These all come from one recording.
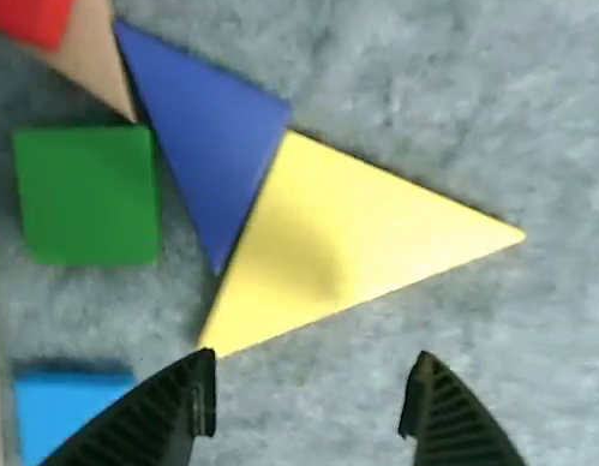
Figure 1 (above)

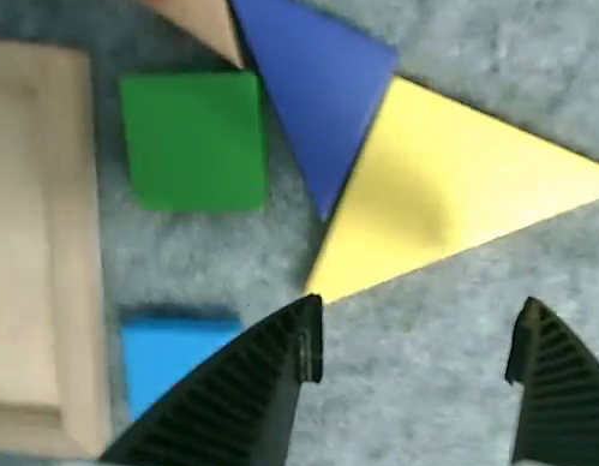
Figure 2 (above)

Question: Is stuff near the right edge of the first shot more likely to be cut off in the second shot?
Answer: yes

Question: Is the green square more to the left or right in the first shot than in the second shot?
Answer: left

